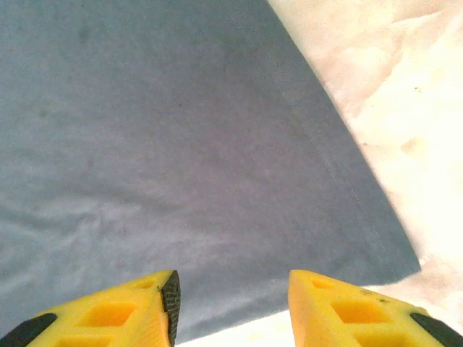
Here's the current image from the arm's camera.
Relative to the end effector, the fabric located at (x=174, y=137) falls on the left.
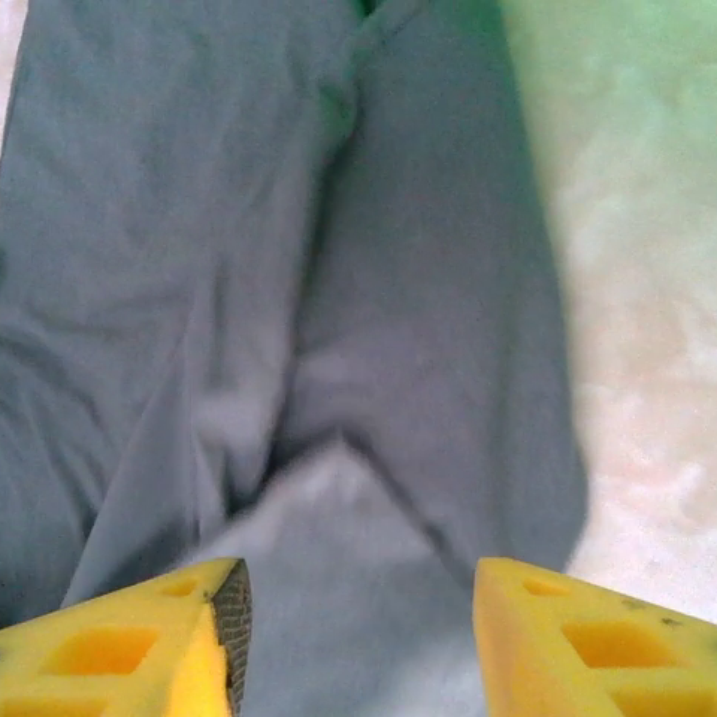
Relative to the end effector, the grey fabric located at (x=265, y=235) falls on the left.
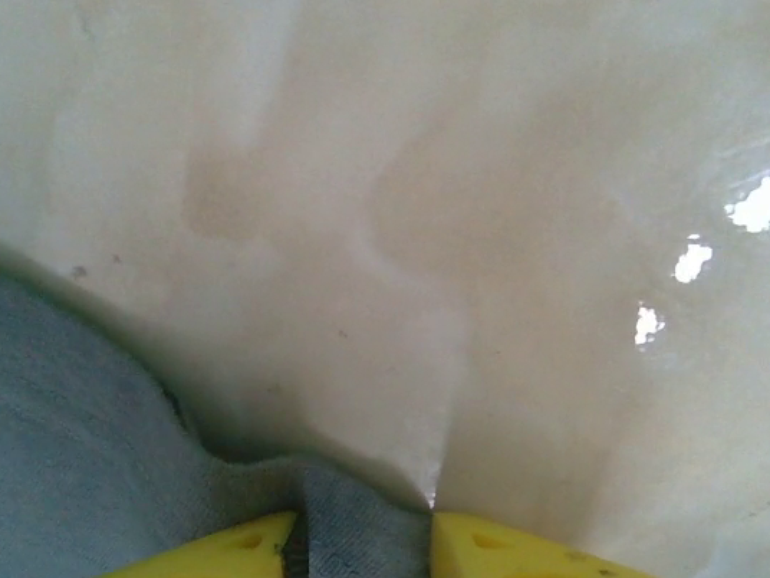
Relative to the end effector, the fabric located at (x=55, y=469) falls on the left.
